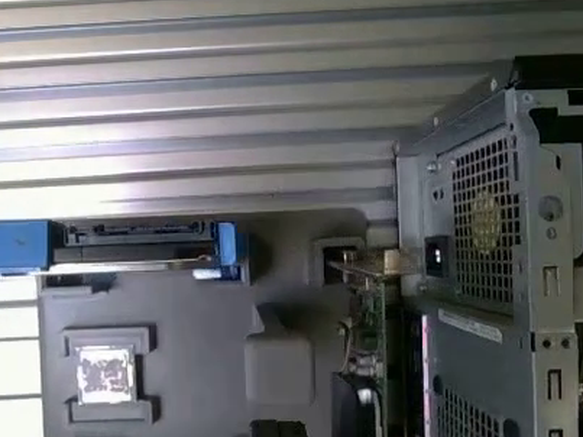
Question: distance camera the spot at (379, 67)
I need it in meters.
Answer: Approximately 0.392m.

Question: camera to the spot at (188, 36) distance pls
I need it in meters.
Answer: 0.382m.

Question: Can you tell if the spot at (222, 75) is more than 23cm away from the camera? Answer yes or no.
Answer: yes

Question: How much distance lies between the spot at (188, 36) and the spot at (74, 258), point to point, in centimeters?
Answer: About 21.4cm apart.

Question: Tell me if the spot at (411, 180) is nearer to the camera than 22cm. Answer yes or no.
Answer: no

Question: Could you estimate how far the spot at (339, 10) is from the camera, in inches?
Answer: The camera is 15.4in from the spot at (339, 10).

